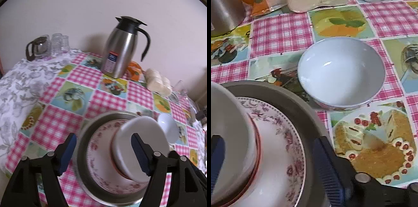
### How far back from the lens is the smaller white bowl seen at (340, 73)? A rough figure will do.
Roughly 11 inches.

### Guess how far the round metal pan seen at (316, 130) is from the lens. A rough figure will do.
Roughly 8 inches.

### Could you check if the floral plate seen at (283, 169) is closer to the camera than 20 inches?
Yes.

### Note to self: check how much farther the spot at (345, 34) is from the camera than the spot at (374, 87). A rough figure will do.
Roughly 4 inches.

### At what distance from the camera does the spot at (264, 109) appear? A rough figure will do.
Roughly 9 inches.

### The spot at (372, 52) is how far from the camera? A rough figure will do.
Roughly 10 inches.

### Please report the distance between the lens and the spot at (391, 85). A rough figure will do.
Roughly 11 inches.

